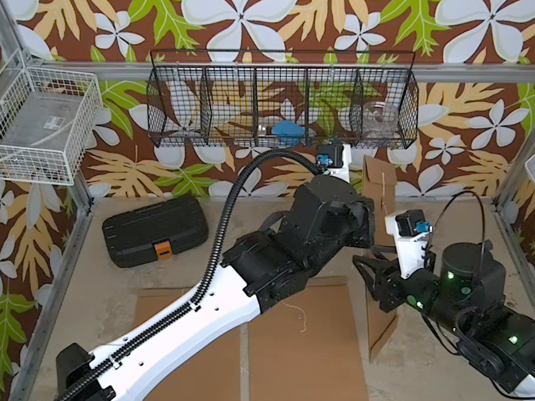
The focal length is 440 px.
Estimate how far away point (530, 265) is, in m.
1.15
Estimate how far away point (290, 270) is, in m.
0.48
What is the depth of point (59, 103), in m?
0.96
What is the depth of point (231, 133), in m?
1.11
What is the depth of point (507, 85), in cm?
99.8
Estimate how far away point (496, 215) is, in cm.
122.2
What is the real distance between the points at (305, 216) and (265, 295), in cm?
9.9
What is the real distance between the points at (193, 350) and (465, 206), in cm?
102.8
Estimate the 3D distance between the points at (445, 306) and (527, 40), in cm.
69.0
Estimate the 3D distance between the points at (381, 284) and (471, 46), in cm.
62.4
